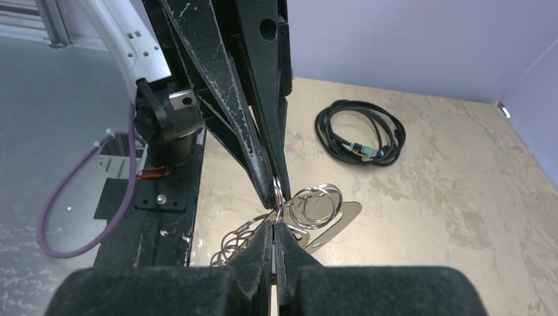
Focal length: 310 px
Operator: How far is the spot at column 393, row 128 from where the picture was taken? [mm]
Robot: Around 649mm.
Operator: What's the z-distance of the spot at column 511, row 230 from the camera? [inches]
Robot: Somewhere near 21in.
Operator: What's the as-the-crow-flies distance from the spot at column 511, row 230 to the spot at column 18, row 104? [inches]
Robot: Looks like 34in.
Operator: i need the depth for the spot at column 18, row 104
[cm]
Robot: About 50cm.
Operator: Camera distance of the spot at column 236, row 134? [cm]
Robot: It's 15cm away.
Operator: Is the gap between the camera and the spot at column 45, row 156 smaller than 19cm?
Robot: no
